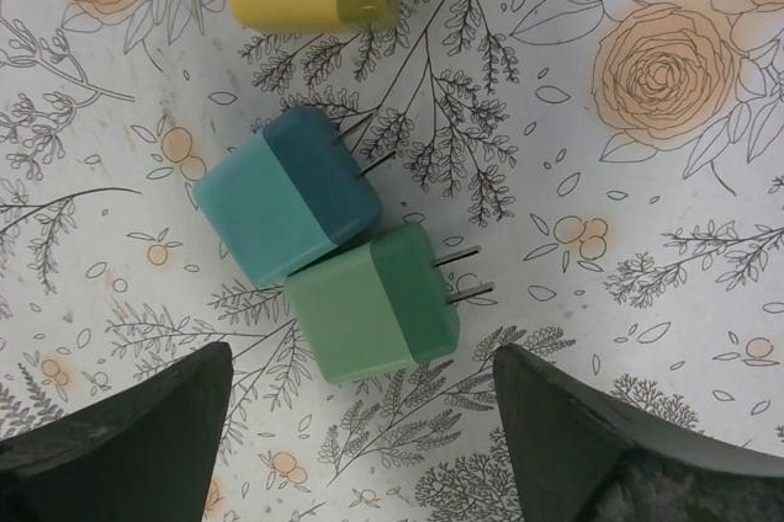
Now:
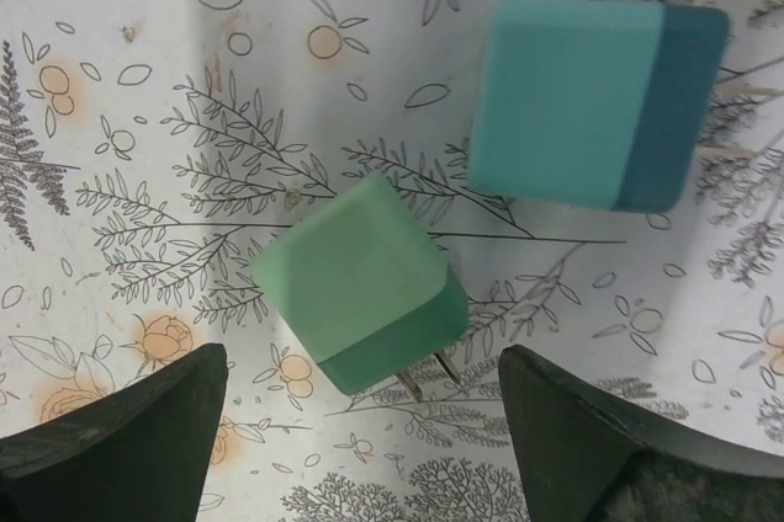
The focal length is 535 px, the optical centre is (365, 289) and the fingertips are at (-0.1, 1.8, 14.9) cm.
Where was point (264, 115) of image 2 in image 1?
[157, 314]
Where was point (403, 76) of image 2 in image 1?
[208, 243]
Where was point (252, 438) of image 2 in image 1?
out of view
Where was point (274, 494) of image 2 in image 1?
out of view
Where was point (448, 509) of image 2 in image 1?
[464, 511]
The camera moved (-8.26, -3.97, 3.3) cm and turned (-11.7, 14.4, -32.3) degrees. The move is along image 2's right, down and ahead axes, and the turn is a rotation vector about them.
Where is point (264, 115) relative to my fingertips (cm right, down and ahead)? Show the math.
Same point in image 1: (157, 314)
Lens distortion: small
Corrected for the turn = (157, 314) rotated by (11.7, -14.4, 32.3) degrees = (34, 26)
Disparity in x = 34 - 264 = -230 px
Pixels from centre = 34 - 365 = -331 px
Depth = (focal length * move right - pixels from centre * move ahead) / disparity = (535 * (-8.26) - (-331) * 3.3) / (-230) = (-4419.1 - (-1092.3)) / (-230) = -3326.8 / (-230) = 14.5 cm
Right of the camera = (x - centre x) * depth / focal length = (264 - 365) * 14.5 / 535 = -2.7 cm
Down from the camera = (y - centre y) * depth / focal length = (115 - 289) * 14.5 / 535 = -4.7 cm
Offset = (right, down, depth) - fingertips = (-2.7, -4.7, 14.5) - (-0.1, 1.8, 14.9) = (-2.6, -6.5, -0.4) cm
Is that point where the fingertips would close? no
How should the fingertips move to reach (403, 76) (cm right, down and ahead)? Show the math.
Same point in image 1: (208, 243)
Lens distortion: small
Corrected for the turn = (208, 243) rotated by (11.7, -14.4, 32.3) degrees = (133, -9)
Disparity in x = 133 - 403 = -270 px
Pixels from centre = 133 - 365 = -232 px
Depth = (focal length * move right - pixels from centre * move ahead) / disparity = (535 * (-8.26) - (-232) * 3.3) / (-270) = (-4419.1 - (-765.6)) / (-270) = -3653.5 / (-270) = 13.5 cm
Right of the camera = (x - centre x) * depth / focal length = (403 - 365) * 13.5 / 535 = 1.0 cm
Down from the camera = (y - centre y) * depth / focal length = (76 - 289) * 13.5 / 535 = -5.4 cm
Offset = (right, down, depth) - fingertips = (1.0, -5.4, 13.5) - (-0.1, 1.8, 14.9) = (1.1, -7.2, -1.4) cm
Is that point where the fingertips would close? no
